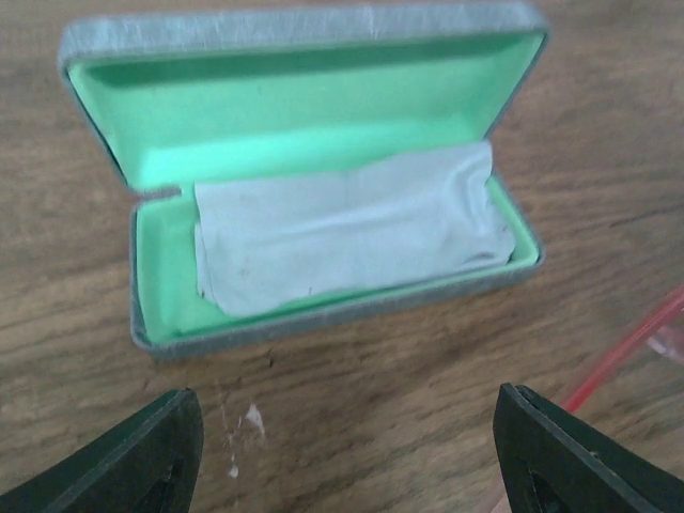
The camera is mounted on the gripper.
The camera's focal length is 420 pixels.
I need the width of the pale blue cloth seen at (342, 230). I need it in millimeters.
Close to 51 mm.

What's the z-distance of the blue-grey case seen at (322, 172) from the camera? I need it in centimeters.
Around 17.9 cm.

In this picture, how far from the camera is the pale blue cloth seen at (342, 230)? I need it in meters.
It's roughly 0.183 m from the lens.

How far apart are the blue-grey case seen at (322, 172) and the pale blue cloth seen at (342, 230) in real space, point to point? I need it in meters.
About 0.026 m apart.

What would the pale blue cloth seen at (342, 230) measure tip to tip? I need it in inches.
I'd say 5.3 in.

